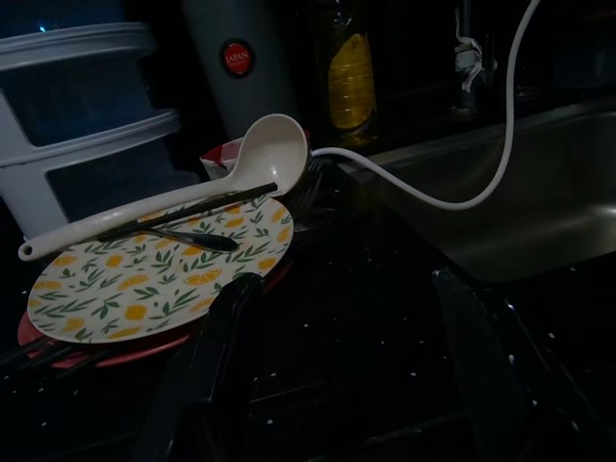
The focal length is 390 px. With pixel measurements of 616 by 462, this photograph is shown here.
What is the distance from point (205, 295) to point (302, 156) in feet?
0.529

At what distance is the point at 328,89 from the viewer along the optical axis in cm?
62.5

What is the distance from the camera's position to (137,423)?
203mm

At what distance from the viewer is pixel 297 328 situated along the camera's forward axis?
9.72 inches

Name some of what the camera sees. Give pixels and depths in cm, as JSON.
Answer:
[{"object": "white ladle", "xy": [258, 154], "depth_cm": 37.5}]

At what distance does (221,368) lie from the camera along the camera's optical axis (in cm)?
7.0

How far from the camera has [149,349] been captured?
225 millimetres

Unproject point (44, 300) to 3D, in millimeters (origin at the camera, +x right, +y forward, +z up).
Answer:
(-184, 270, -49)

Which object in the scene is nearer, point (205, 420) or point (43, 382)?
point (205, 420)

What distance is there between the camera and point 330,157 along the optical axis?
61.6 cm

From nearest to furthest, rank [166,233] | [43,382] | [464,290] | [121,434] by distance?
[464,290] < [121,434] < [43,382] < [166,233]

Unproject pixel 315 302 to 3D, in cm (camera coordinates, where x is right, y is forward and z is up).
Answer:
(0.3, 26.8, -5.0)

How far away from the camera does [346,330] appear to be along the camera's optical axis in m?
0.236

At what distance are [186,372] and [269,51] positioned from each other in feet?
1.717

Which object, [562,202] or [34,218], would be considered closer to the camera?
[34,218]

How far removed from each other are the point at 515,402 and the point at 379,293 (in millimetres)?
197

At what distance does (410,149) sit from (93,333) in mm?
526

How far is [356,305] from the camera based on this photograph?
257mm
